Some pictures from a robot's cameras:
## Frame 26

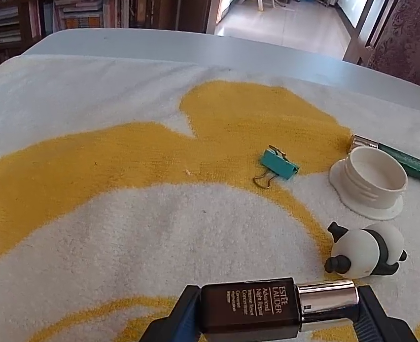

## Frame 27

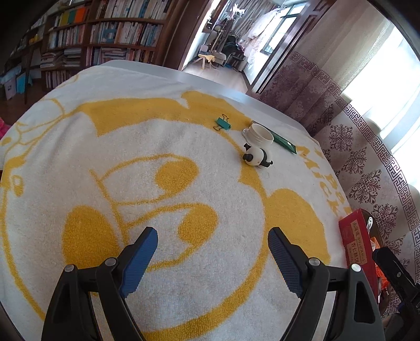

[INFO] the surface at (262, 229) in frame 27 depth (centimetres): 17.5
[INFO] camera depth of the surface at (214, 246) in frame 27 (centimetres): 14.0
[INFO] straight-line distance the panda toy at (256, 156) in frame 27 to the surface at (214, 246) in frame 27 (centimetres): 14.0
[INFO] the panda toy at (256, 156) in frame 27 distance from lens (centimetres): 22.2
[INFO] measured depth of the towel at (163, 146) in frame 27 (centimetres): 18.8
